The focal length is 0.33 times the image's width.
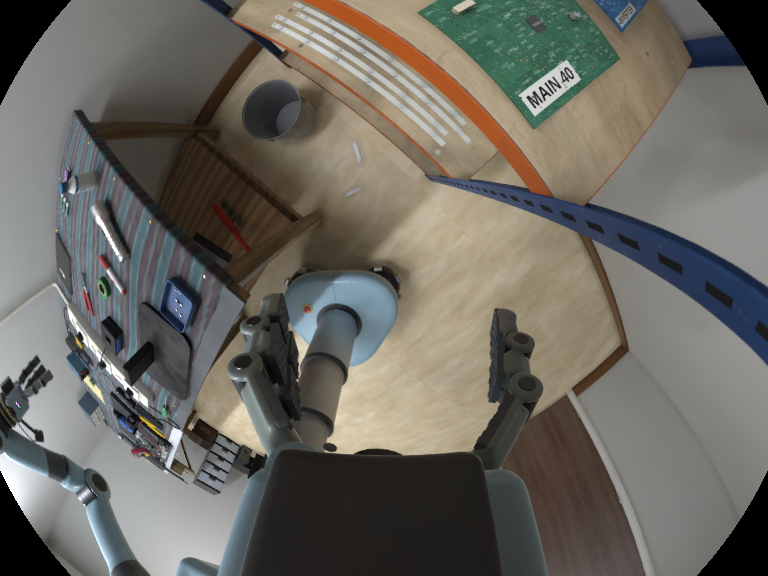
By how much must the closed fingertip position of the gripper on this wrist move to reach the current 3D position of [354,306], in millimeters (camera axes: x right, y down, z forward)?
(-124, 54, 892)

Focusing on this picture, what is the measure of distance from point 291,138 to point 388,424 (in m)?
1.95

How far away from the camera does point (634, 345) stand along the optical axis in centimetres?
119.4

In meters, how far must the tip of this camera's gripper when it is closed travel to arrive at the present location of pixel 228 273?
0.42

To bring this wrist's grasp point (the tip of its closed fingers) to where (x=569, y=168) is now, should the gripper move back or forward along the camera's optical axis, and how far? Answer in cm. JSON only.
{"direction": "forward", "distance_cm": 2.8}

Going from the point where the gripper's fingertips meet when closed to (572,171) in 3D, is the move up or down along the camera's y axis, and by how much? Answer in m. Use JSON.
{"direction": "up", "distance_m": 0.128}

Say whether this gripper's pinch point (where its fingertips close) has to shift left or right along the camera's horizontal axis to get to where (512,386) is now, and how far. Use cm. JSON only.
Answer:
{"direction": "right", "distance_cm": 4.5}

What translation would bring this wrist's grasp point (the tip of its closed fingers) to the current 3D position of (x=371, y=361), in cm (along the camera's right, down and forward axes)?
(-7.9, 42.2, 135.8)

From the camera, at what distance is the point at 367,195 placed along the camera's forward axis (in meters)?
1.09

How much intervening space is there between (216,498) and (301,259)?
3148 mm

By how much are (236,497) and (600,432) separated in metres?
3.83

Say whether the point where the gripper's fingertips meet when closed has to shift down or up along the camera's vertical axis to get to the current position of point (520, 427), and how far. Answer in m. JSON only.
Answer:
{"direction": "down", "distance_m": 0.029}

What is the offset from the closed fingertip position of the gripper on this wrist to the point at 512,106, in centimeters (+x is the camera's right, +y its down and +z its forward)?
(10.2, -17.0, 1.1)

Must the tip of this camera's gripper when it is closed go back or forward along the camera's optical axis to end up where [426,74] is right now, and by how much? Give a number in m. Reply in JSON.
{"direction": "forward", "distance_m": 0.027}

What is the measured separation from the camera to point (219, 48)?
0.56 meters

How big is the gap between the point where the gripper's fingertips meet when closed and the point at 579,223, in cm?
17.9

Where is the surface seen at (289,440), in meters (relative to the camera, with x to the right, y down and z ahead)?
(-0.027, 0.043, 0.060)

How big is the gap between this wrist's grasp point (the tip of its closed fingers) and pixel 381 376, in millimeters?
1512

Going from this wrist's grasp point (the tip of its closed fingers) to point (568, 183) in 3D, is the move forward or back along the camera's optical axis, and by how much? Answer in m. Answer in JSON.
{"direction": "forward", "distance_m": 0.034}

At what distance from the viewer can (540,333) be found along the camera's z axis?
1.39 meters
